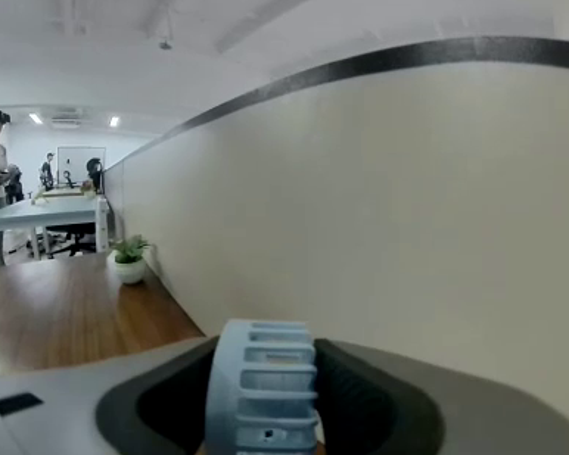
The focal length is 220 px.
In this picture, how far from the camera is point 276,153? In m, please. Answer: Depth: 0.148 meters.
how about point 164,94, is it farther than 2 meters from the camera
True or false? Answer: True.
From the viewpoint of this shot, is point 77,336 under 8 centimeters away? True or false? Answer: False.
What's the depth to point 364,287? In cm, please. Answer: Looks like 10.7 centimeters.
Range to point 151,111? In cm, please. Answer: It's about 422.6 centimeters away.
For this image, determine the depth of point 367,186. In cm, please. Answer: About 10.5 centimeters.
